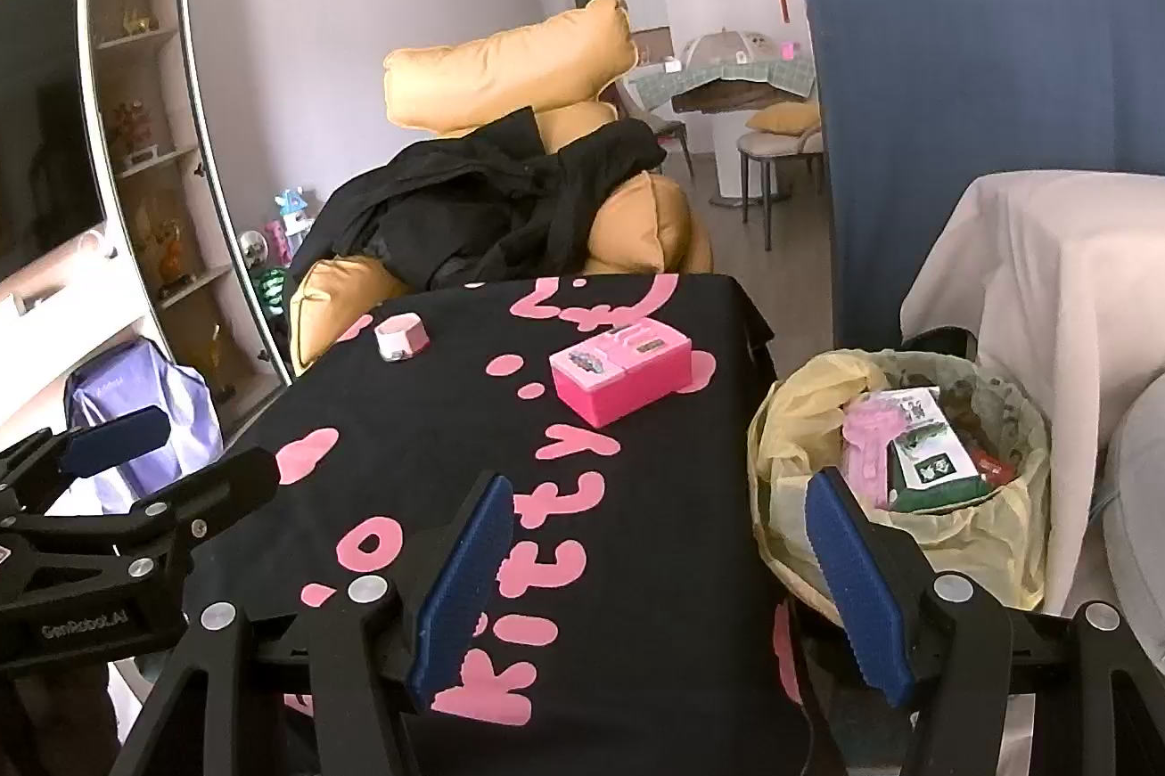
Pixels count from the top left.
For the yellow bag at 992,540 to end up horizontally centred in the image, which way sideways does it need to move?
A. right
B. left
B.

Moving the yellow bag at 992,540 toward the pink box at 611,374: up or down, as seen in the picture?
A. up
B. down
A.

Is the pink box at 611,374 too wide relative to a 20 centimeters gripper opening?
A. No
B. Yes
A.

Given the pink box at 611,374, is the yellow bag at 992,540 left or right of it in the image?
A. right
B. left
A.

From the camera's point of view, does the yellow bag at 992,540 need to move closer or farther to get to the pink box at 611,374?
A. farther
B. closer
A.

